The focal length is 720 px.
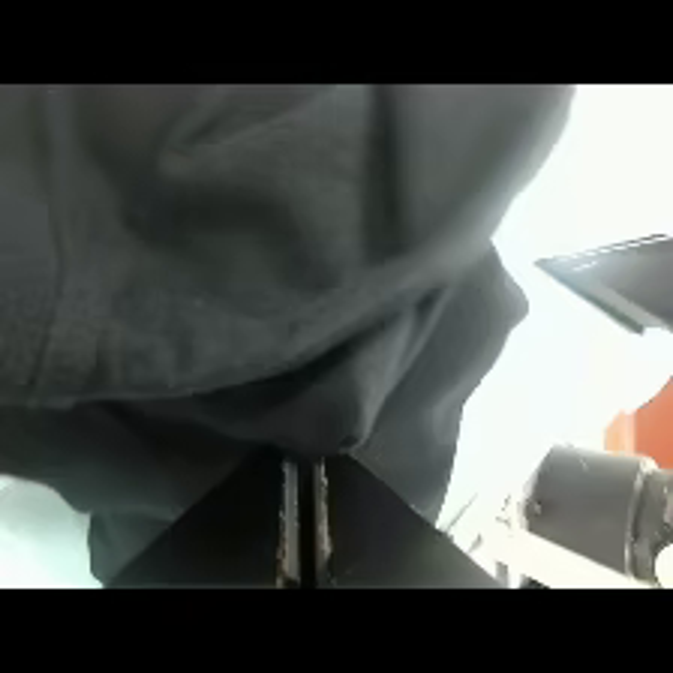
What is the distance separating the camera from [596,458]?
53.5cm

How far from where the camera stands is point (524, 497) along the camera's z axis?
529 mm

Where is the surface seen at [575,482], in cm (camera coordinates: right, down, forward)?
(19.2, 9.8, 52.9)

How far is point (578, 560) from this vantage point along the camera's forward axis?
0.500 metres

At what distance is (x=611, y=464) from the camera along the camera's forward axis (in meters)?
0.526

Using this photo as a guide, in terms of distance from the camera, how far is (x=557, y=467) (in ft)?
1.780

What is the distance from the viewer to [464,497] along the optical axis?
451mm

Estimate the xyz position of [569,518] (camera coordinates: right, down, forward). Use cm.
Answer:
(18.3, 12.2, 51.7)

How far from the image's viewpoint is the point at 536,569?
0.508 metres

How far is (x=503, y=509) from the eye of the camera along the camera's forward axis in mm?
501

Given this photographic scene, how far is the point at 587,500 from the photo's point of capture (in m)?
0.517
